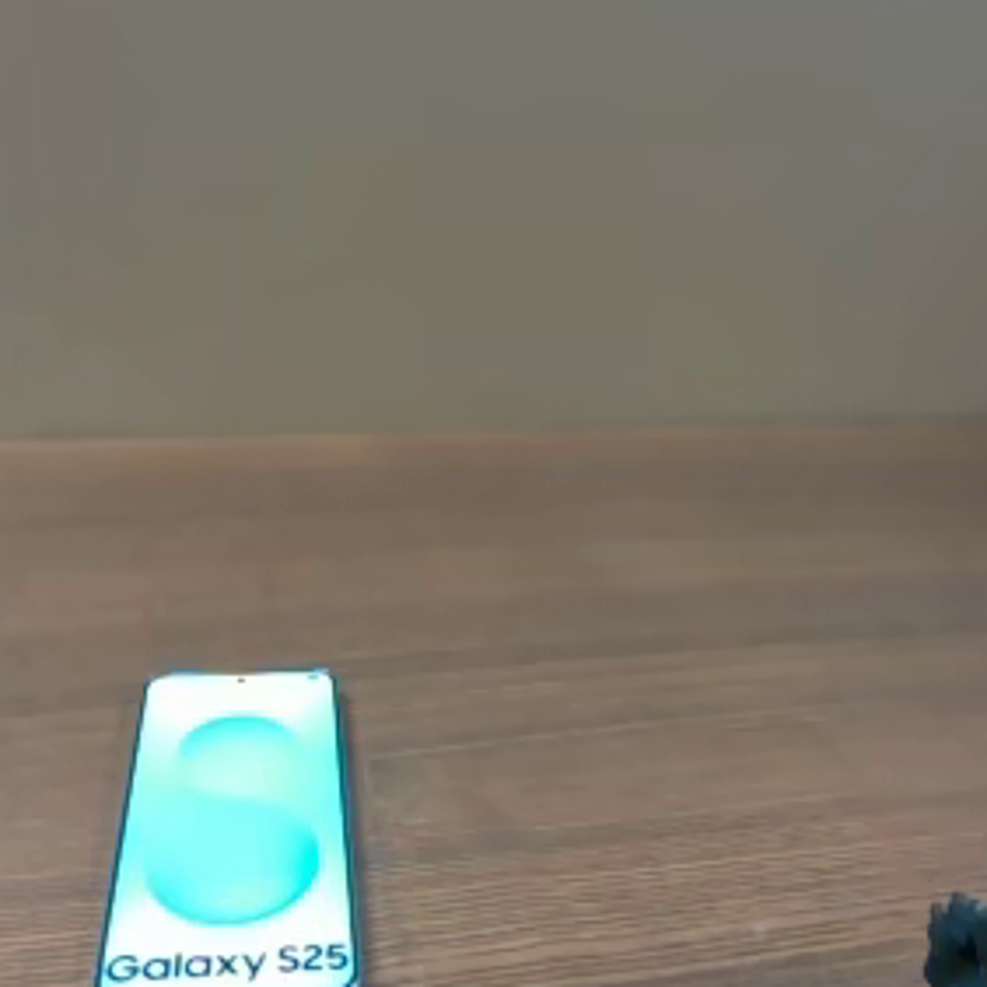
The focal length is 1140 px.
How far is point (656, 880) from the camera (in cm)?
34.7
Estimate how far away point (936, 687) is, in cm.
44.7
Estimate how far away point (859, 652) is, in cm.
46.7
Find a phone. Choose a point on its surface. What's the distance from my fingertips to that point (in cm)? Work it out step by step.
Where the fingertips would meet: pixel (413, 954), depth ≈ 9.5 cm
Phone: pixel (232, 918), depth ≈ 31.3 cm
Forward = object depth - fingertip depth = 31.3 - 9.5 = 21.8 cm
Right of the fingertips ≈ -5.2 cm
Down from the fingertips ≈ 6.7 cm
Total distance = sqrt(forward^2 + right^2 + down^2) = sqrt(21.8^2 + (-5.2)^2 + 6.7^2) = 23.4 cm
